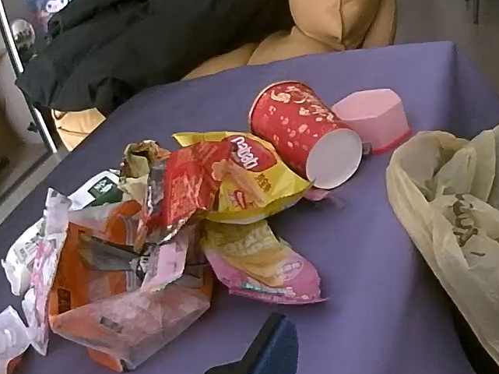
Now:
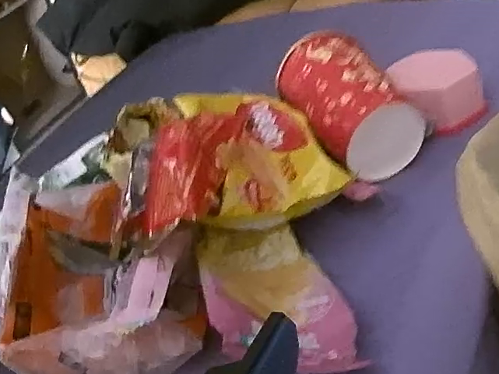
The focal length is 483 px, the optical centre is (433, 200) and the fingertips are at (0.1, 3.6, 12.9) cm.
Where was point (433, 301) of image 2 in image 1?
[374, 262]
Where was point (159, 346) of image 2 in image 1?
[179, 306]
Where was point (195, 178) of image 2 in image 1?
[201, 185]
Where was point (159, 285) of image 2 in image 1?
[179, 259]
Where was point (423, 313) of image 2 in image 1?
[367, 270]
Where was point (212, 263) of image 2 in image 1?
[214, 247]
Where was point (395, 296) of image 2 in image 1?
[346, 261]
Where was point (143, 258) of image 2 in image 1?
[164, 245]
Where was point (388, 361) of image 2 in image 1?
[343, 301]
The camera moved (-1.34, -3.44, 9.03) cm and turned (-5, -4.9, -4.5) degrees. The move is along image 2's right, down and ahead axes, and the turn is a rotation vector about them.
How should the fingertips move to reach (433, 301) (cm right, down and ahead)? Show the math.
Match in image 1: (374, 262)
Lens distortion: small
Without the rotation = (374, 262) rotated by (5, 4.9, 4.5) degrees = (413, 216)
Disparity in y = 216 - 301 = -85 px
Pixels from centre = 216 - 200 = 16 px
Depth = (focal length · move down - pixels from centre · move ahead) / disparity = (483 · (-3.44) - 16 · 9.03) / (-85) = (-1661.52 - 144.48) / (-85) = -1806 / (-85) = 21.2 cm
Right of the camera = (x - centre x) · depth / focal length = (433 - 433) · 21.2 / 483 = 0.0 cm
Down from the camera = (y - centre y) · depth / focal length = (301 - 200) · 21.2 / 483 = 4.4 cm
Offset = (right, down, depth) - fingertips = (0.0, 4.4, 21.2) - (0.1, 3.6, 12.9) = (-0.1, 0.8, 8.3) cm
Is that point where the fingertips would close? no
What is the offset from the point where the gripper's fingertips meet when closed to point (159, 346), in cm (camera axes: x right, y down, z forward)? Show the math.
Match in image 1: (179, 306)
Lens distortion: too large to triangulate
Depth ≈ 17.8 cm
Right of the camera ≈ -11.9 cm
Down from the camera ≈ 6.3 cm
Offset = (right, down, depth) - fingertips = (-11.9, 6.3, 17.8) - (0.1, 3.6, 12.9) = (-12.0, 2.7, 4.9) cm
Is that point where the fingertips would close? no
